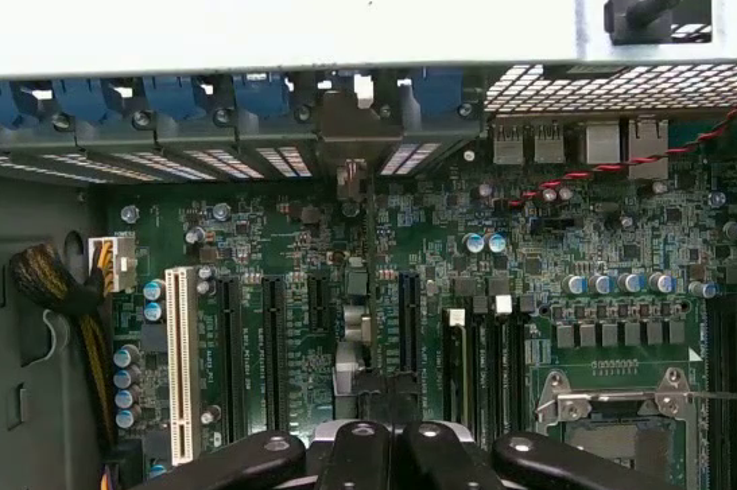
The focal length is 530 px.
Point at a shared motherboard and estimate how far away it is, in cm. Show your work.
Position in the image: (291, 307)
Opposite edges: (114, 301), (724, 322)
Apparent size = √((724 - 114)² + (322 - 301)²) = 610 px
Physical size ≈ 28.1 cm
Depth = focal length × physical size / apparent size = 530 × 28.1 / 610 = 24.4 cm
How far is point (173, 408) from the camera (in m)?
0.229
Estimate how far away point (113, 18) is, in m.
0.091
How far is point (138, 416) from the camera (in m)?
0.238
